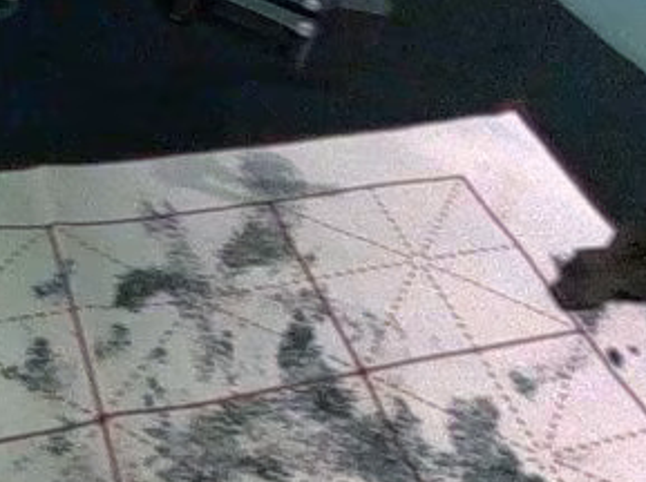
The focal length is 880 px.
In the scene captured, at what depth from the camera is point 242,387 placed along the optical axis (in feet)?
1.033

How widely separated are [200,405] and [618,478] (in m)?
0.147

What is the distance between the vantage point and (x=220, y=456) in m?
0.291

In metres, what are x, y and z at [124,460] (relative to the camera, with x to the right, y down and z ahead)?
(-0.066, 0.073, 0.282)

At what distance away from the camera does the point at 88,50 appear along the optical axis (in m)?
0.459

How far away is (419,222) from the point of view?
15.88 inches

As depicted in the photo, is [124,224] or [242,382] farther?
[124,224]

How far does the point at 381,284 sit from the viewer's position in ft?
1.211

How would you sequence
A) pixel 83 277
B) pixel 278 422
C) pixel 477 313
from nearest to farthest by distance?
pixel 278 422 → pixel 83 277 → pixel 477 313

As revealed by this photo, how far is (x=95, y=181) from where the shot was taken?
0.383 meters

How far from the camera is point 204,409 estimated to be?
30.4 centimetres

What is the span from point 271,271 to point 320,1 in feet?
0.370

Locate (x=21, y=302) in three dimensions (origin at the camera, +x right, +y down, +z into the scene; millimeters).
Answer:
(-115, 23, 323)

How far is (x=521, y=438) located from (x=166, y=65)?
263mm

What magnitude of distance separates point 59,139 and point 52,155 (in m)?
0.012

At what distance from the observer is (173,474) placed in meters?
0.282

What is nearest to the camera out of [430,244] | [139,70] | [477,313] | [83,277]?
[83,277]

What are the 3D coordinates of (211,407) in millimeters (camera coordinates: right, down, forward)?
(-40, 59, 305)

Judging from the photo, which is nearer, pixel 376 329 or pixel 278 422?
pixel 278 422

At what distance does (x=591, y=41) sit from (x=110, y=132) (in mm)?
301

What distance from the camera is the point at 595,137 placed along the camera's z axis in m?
0.478

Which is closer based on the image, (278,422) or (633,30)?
(278,422)

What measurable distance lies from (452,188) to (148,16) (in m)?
0.199
